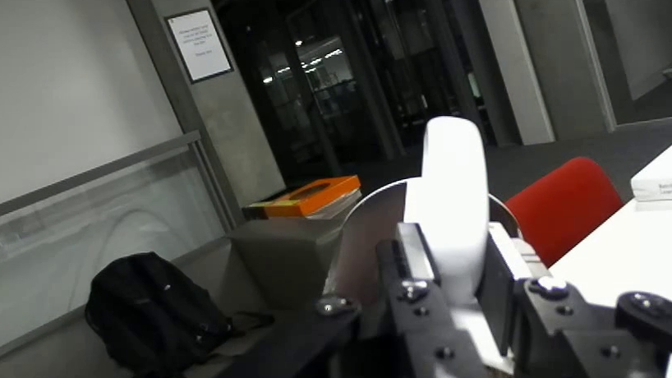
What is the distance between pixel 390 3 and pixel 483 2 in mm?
1102

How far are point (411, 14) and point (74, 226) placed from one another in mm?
3749

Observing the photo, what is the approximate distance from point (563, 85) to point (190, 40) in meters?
2.964

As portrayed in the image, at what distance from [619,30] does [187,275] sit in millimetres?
3817

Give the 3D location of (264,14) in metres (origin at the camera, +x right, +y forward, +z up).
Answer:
(-0.780, 6.161, 1.899)

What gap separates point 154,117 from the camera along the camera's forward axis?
8.806 ft

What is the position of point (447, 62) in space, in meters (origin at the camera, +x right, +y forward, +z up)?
(1.000, 5.053, 1.138)

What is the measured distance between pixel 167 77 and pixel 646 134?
10.196ft

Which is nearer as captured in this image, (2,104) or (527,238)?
(527,238)

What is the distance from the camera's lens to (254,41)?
6.313 metres

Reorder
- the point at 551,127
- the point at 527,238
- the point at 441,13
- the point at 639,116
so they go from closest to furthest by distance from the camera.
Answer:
the point at 527,238 < the point at 639,116 < the point at 551,127 < the point at 441,13

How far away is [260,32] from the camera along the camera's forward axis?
20.626 feet

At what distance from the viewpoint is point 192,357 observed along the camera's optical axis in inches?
68.95

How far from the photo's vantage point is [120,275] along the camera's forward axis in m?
1.873

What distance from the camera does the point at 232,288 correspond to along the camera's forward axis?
2.097m

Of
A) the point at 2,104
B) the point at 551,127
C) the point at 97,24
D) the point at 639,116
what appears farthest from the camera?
the point at 551,127

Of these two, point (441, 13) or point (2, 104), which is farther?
point (441, 13)

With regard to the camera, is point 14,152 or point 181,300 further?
point 14,152

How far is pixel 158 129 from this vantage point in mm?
2696

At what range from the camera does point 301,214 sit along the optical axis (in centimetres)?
227.6

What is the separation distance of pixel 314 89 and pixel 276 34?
2.354 feet

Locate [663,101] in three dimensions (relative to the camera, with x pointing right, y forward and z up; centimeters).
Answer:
(243.9, 417.2, 65.1)

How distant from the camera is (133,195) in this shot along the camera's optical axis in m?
2.578
